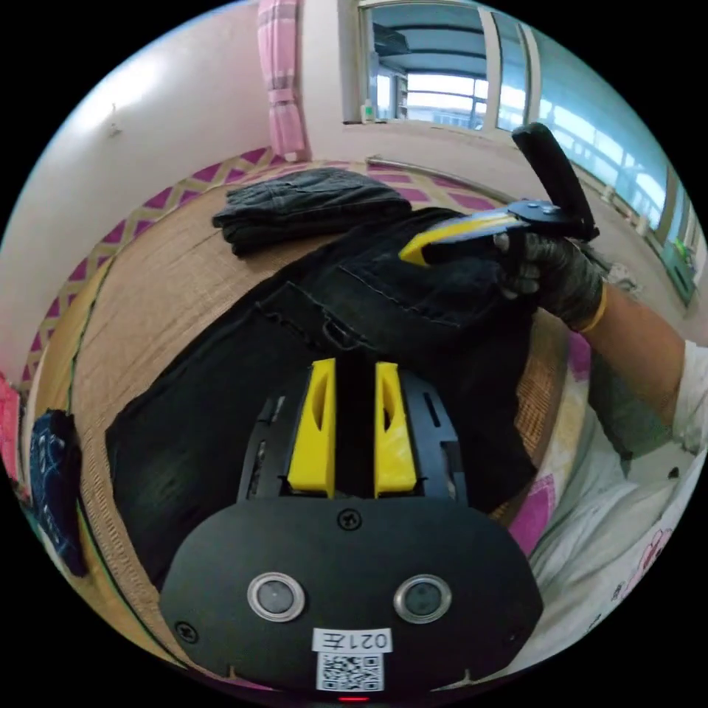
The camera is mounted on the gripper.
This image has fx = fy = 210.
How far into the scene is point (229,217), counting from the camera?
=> 28.6 centimeters
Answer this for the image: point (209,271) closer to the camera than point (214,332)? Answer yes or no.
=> no
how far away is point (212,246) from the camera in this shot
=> 38.0 centimeters
